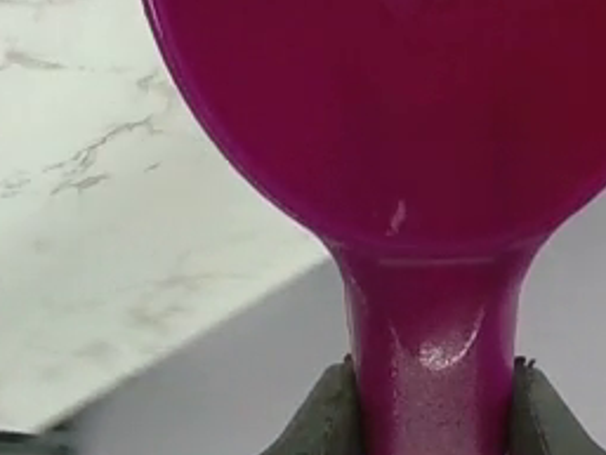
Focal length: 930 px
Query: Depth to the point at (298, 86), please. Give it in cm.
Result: The distance between the camera and the point at (298, 86) comes out to 9.3 cm.
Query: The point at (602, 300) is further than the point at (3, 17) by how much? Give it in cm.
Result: With the point at (3, 17) set to zero depth, the point at (602, 300) sits at 17.7 cm.
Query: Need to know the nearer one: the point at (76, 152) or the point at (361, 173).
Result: For the point at (76, 152) versus the point at (361, 173), closer to the camera is the point at (361, 173).
